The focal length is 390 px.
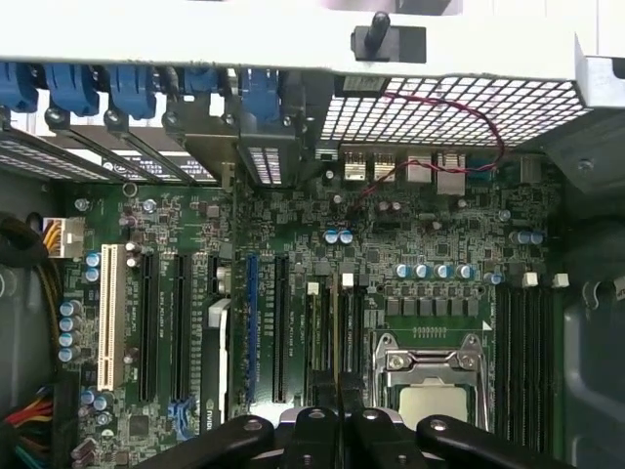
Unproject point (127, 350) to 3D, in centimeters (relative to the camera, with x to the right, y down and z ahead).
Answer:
(-11.3, 6.8, 23.7)

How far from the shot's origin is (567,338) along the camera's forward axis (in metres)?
0.254

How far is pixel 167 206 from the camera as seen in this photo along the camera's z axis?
244 millimetres

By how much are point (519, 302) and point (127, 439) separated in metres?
0.263

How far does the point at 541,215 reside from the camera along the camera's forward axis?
0.257 metres

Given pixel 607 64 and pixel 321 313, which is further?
pixel 321 313

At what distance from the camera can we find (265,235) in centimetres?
24.6

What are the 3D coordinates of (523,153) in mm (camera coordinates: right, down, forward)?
(126, -51, 227)

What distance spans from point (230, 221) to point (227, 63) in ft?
0.510

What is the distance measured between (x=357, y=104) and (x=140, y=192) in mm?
154

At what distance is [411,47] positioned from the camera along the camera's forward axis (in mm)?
100

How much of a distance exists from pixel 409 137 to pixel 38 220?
214 millimetres

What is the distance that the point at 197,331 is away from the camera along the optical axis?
0.240 metres

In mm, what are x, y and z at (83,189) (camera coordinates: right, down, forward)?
(-142, -32, 240)

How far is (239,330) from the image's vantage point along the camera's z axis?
0.189m

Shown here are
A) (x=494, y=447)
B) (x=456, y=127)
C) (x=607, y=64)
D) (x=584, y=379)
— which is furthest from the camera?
(x=584, y=379)

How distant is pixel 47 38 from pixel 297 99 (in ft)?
0.232

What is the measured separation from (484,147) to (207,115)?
15.9 cm

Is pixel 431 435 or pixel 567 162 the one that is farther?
pixel 567 162

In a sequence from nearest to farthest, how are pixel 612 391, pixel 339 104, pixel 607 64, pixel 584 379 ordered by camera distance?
pixel 607 64 → pixel 339 104 → pixel 612 391 → pixel 584 379

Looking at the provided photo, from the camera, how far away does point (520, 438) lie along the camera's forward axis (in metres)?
0.248

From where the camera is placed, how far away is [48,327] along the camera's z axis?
23.3 centimetres

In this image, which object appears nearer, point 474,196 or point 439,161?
point 439,161
